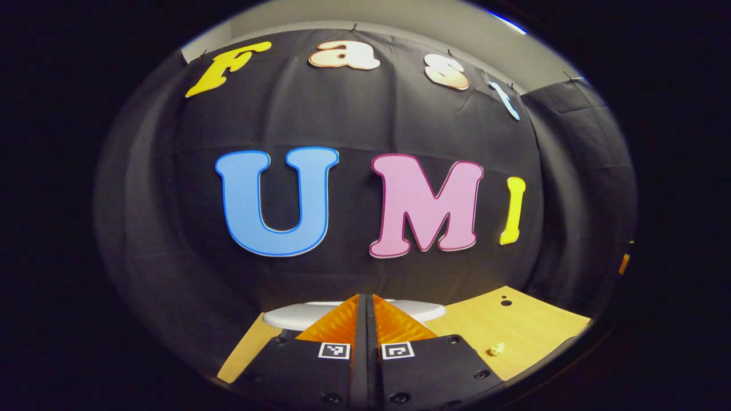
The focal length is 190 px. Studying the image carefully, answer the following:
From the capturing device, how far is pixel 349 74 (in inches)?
15.19

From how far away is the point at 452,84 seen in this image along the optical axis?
1.470 feet

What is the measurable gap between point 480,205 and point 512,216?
0.680 ft

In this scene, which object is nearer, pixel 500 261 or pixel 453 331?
pixel 453 331

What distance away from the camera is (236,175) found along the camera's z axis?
0.374 meters

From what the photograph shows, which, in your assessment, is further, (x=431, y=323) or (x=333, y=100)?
(x=431, y=323)

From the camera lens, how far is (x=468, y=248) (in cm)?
53.4

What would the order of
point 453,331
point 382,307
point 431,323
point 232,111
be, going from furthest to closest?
point 431,323
point 453,331
point 232,111
point 382,307

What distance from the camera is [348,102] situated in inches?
15.84

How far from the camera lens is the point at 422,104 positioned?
438 mm

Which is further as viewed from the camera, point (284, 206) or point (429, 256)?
point (429, 256)

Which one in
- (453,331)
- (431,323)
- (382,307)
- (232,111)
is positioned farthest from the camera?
(431,323)

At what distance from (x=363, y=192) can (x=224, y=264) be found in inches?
19.84

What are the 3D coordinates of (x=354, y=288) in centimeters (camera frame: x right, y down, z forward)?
(-3.6, 26.9, 51.2)

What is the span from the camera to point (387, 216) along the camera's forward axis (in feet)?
1.549

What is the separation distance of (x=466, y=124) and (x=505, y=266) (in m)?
0.672

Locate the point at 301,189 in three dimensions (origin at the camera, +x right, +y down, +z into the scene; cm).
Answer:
(-15.7, -5.9, 42.0)

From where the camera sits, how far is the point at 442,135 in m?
0.459

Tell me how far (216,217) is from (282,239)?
22.4 cm

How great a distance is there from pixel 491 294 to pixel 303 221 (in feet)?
2.875

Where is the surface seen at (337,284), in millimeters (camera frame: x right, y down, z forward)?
(-86, 249, 500)

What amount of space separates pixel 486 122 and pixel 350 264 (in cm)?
72.2

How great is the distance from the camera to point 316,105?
1.277 feet
